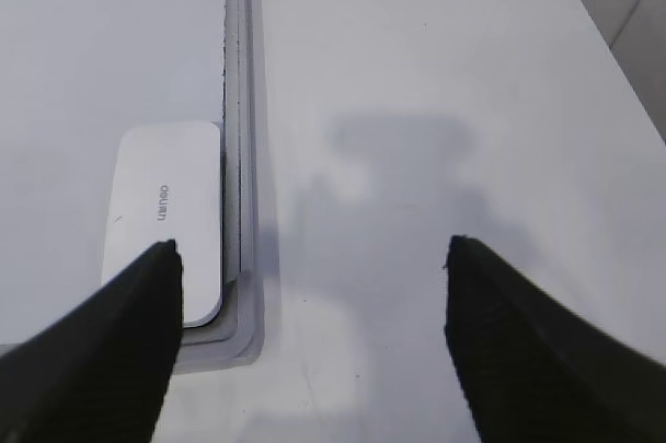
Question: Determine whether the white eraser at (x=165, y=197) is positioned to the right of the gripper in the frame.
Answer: nope

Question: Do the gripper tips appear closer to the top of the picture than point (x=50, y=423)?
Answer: Yep.

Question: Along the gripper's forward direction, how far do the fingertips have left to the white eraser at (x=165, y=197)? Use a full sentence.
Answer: Ignoring sideways offset, the white eraser at (x=165, y=197) is ahead of the fingertips along the approach axis by 16.9 cm.

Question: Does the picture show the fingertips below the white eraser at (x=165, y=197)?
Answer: Yep.

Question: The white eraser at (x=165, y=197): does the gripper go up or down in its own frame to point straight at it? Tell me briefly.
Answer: Go down.

